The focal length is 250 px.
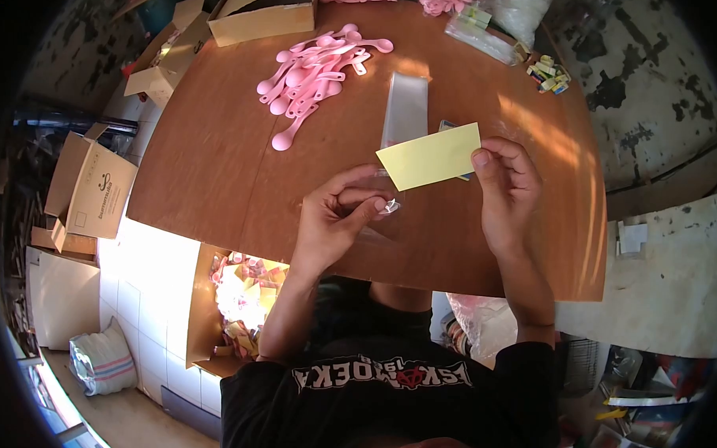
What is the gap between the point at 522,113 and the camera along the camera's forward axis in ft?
1.493

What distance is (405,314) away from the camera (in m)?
0.540

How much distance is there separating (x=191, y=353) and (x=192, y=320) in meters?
0.163

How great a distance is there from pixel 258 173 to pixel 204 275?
0.677 meters

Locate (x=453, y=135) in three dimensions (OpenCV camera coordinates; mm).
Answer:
(76, -72, 179)

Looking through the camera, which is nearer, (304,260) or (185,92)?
(304,260)

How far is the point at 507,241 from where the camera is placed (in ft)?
0.716

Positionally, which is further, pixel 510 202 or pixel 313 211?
pixel 313 211

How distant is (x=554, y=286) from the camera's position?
0.388 metres

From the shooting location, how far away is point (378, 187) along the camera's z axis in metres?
0.266

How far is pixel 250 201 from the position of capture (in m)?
0.372

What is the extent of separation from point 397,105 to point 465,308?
53.1 cm

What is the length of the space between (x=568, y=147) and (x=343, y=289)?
28.11 inches

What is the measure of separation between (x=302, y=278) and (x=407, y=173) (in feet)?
0.530

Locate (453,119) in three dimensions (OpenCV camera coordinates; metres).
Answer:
(0.183, -0.203, 0.420)

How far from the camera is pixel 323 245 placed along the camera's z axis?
0.254 metres

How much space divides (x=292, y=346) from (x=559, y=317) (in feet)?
3.291

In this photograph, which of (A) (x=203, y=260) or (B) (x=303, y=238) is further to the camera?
(A) (x=203, y=260)

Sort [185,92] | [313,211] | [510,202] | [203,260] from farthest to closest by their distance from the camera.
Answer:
[203,260] > [185,92] > [313,211] > [510,202]

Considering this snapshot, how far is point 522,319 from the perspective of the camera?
0.313m

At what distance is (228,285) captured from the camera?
2.883 ft

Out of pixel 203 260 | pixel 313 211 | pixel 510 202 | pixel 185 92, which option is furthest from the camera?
pixel 203 260

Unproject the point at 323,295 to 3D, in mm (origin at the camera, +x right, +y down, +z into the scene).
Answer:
(-84, 170, 565)
